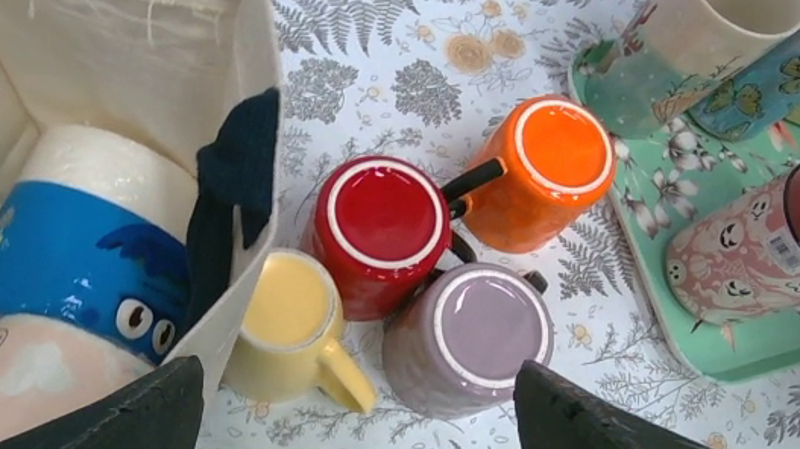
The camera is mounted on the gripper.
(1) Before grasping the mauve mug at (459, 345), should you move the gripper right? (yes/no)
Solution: yes
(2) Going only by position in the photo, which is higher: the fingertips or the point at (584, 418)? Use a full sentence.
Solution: The fingertips are higher in the photo.
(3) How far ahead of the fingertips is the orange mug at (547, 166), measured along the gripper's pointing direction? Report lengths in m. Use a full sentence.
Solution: In the pointing direction, the distance still to close between the jaws and the orange mug at (547, 166) is 0.231 m.
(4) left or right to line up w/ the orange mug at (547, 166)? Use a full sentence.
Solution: To grasp the orange mug at (547, 166), the jaws have to slide right.
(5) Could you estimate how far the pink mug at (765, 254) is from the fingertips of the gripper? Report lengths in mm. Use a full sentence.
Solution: The separation between the fingertips and the pink mug at (765, 254) measures 349 mm.
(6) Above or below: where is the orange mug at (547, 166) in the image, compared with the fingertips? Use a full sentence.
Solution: In the image, the orange mug at (547, 166) is above the fingertips.
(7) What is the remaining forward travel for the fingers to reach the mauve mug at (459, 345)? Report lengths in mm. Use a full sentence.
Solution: Ignoring sideways offset, the mauve mug at (459, 345) is ahead of the fingertips along the approach axis by 114 mm.
